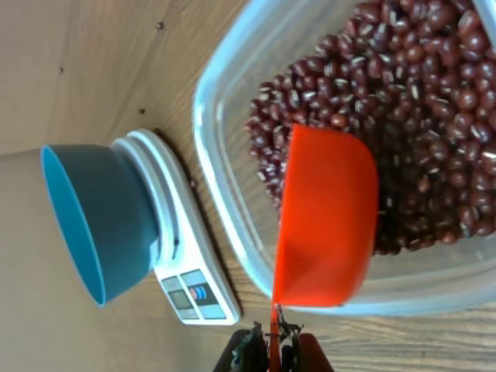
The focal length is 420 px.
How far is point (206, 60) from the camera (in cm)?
32.2
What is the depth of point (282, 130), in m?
0.19
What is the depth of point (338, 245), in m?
0.12
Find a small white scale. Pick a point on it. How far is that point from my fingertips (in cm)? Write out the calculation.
Where the fingertips would meet: at (286, 355), depth ≈ 9.5 cm
Small white scale: at (186, 268), depth ≈ 42.2 cm
Ahead = object depth - fingertip depth = 42.2 - 9.5 = 32.7 cm
Right of the fingertips ≈ -10.2 cm
Down from the fingertips ≈ 3.2 cm
Straight-line distance = √(ahead² + right² + down²) = √(32.7² + (-10.2)² + 3.2²) = 34.4 cm
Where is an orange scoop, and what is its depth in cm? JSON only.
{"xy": [340, 243], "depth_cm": 12.5}
